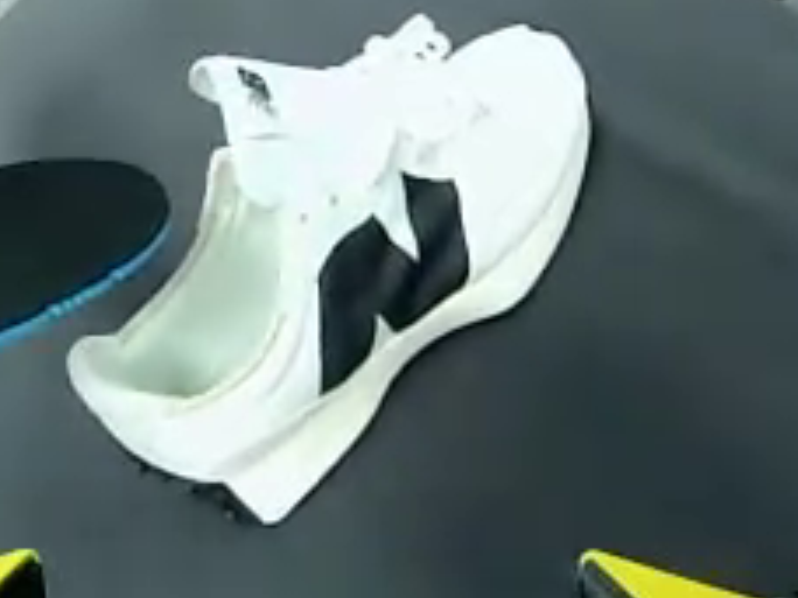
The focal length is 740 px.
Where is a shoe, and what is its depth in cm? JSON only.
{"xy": [393, 190], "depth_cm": 31.1}
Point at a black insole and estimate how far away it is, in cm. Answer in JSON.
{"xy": [5, 250], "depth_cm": 24.6}
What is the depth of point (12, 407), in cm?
48.4
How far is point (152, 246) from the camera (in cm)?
25.6
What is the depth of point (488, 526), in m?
0.296
